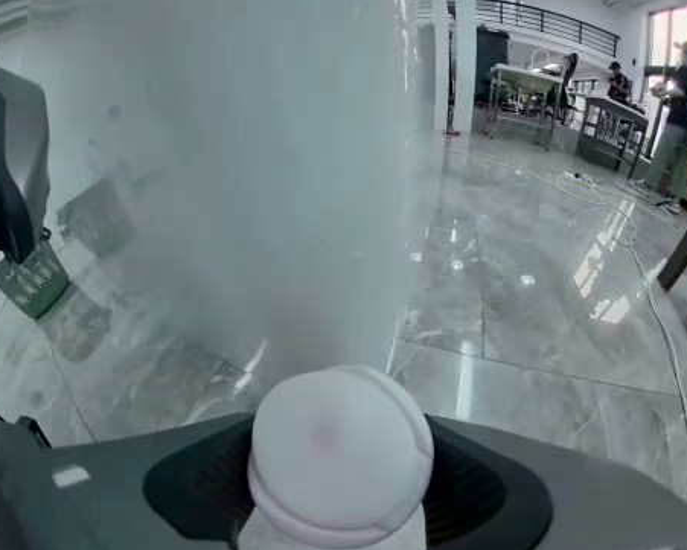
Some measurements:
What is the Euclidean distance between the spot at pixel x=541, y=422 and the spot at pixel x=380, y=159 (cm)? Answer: approx. 37.0 cm
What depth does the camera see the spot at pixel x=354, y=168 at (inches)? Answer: approx. 4.8 in
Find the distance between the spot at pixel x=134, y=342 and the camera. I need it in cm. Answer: approx. 39.1 cm
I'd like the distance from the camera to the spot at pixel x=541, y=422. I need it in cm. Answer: approx. 21.3 cm
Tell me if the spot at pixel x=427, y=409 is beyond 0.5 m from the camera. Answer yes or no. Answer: no
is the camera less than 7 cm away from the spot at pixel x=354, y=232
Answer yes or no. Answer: no
